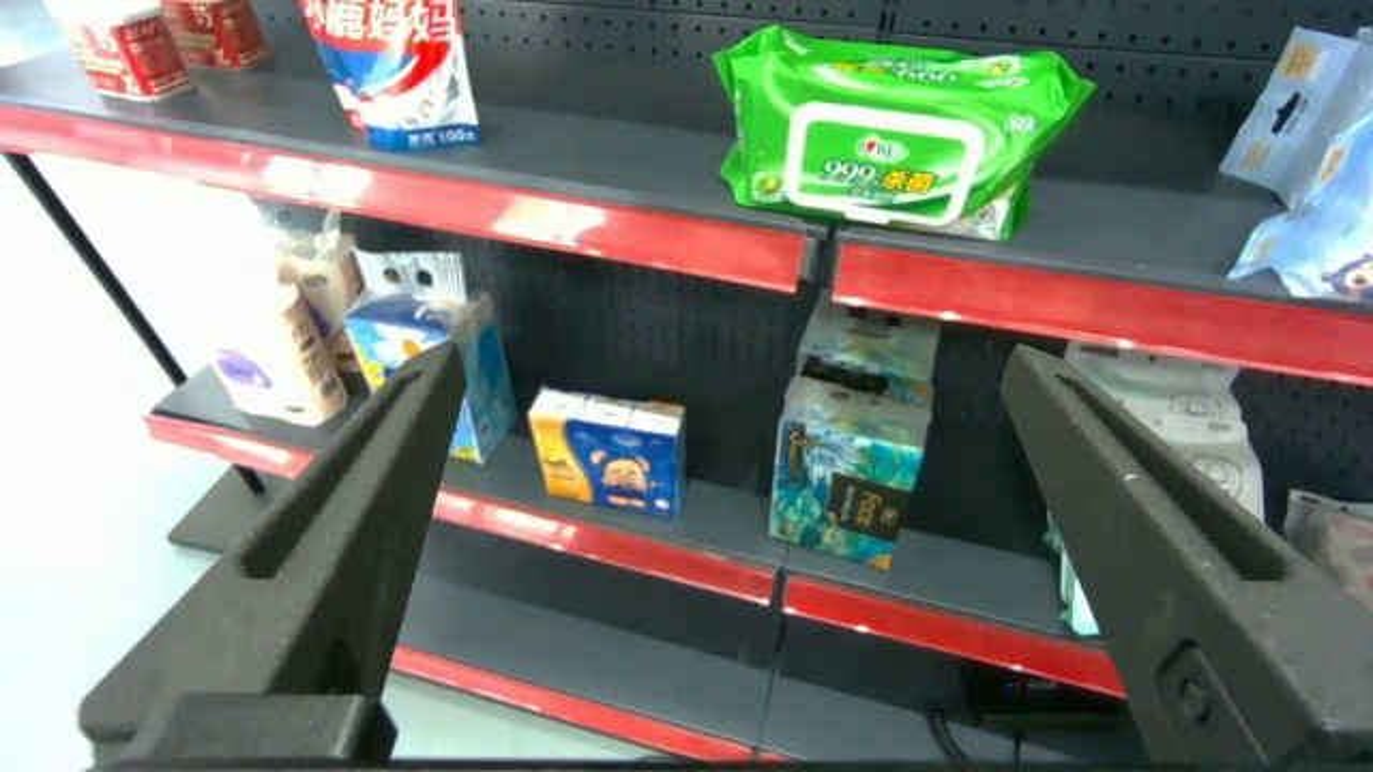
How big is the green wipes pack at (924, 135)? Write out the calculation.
Physical size ~ 18.8 cm
Opposite edges: (735, 118), (1042, 147)
Size in the image = sqrt((1042 - 735)**2 + (147 - 118)**2) = 308 px
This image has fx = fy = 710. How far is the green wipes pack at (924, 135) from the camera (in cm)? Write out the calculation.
Depth = focal length * physical size / size in the image = 710 * 18.8 / 308 = 43.3 cm
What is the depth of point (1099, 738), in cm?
94.8
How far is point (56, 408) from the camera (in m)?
1.500
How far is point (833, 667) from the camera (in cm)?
100.7
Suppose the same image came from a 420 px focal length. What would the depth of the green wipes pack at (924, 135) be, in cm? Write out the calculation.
Depth = focal length * physical size / size in the image = 420 * 18.8 / 308 = 25.6 cm
